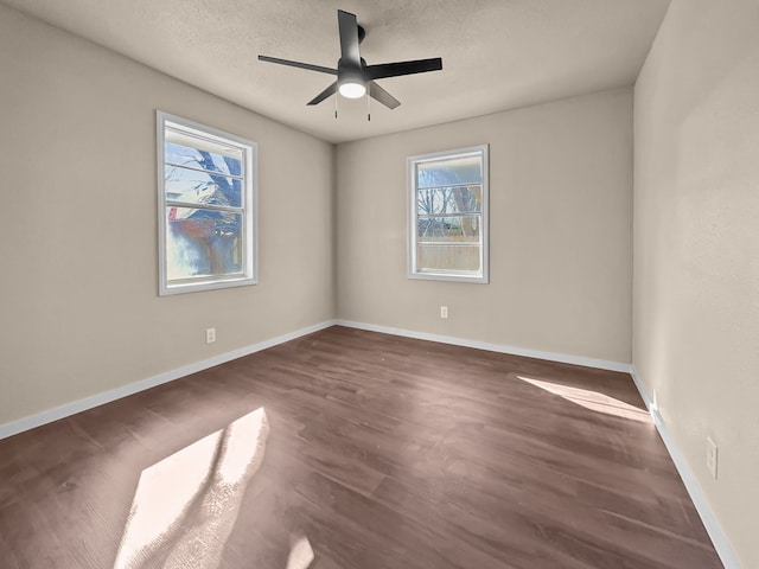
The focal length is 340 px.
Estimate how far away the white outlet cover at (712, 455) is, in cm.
137.8
